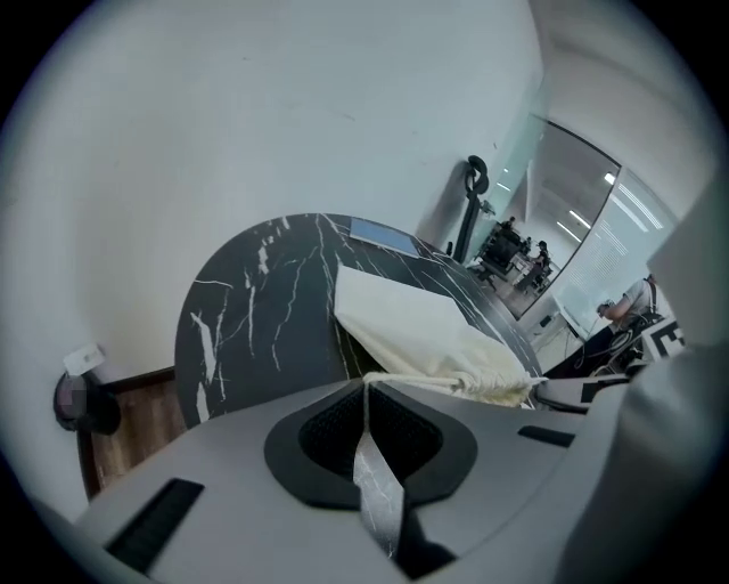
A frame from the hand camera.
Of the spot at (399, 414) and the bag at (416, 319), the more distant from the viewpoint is the bag at (416, 319).
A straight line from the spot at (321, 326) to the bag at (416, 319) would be six inches long.
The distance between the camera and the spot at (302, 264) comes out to twelve inches.
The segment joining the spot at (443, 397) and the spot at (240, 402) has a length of seven inches.
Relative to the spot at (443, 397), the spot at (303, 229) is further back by thirteen inches.
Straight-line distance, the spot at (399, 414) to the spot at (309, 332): six inches.
